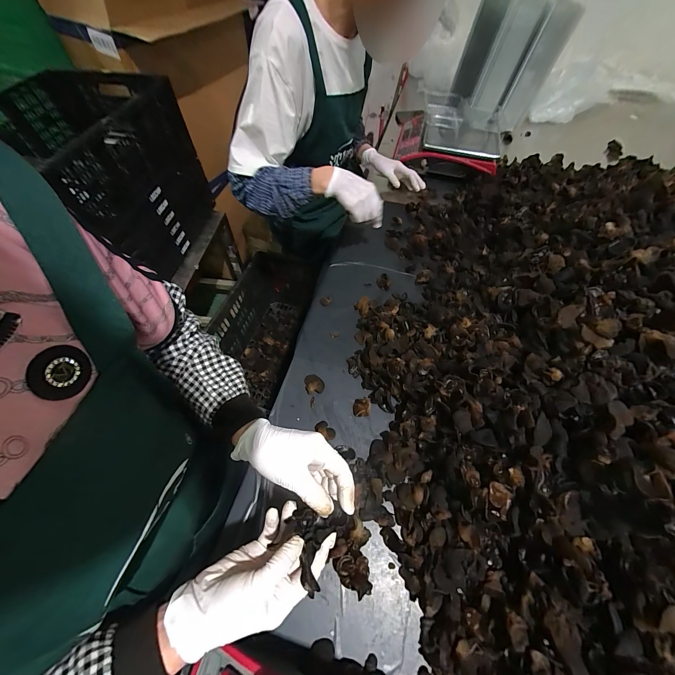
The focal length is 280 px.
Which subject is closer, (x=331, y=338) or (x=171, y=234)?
(x=331, y=338)

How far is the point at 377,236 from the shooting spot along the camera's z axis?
0.778 meters

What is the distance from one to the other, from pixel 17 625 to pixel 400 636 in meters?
0.408

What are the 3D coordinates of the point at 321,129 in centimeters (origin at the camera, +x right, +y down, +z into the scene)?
(-3.9, -50.4, 68.6)

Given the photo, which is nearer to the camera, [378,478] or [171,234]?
[378,478]

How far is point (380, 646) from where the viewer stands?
0.368 m

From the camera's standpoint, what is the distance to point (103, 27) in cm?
75.6

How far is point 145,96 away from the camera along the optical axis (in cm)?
83.3

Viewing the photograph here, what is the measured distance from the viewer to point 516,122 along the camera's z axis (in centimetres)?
111.0

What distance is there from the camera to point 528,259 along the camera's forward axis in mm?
498

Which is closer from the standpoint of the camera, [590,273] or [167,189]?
[590,273]

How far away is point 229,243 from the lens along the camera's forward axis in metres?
1.346

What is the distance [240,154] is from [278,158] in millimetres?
81

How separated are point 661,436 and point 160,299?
0.584m

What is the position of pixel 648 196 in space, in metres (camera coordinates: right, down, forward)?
(0.500, -0.226, 0.455)

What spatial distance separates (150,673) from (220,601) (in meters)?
0.073

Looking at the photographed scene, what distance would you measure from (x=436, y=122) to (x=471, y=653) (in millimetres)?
1160

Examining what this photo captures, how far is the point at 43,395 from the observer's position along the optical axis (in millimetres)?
169

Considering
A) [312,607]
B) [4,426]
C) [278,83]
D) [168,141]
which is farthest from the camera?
[168,141]

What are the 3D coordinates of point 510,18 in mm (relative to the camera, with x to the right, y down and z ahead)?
(486, -900, 798)

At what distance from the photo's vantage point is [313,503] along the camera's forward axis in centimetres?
30.8

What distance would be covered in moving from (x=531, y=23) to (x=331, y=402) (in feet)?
3.996

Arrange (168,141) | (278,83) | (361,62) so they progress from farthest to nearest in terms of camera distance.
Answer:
(168,141)
(361,62)
(278,83)
